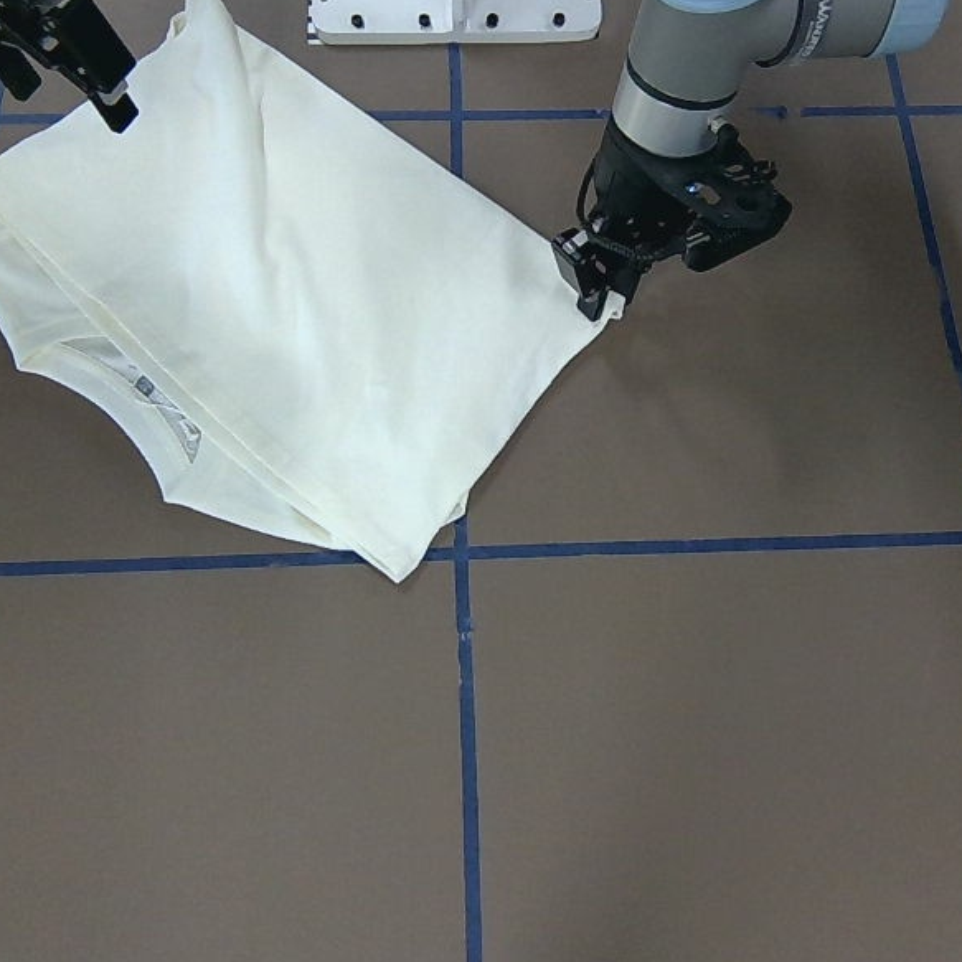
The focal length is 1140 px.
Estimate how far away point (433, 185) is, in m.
0.946
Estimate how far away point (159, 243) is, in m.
0.924
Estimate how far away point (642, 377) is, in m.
0.902
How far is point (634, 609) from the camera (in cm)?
82.2
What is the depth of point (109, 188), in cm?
93.0
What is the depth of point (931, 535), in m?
0.854
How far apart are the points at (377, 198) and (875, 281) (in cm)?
42.3
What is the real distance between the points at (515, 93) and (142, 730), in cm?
60.6
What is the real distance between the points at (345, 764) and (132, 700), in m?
0.153
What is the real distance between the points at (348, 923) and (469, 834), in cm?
9.3
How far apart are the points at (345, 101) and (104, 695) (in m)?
0.531
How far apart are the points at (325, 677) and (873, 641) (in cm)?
39.0
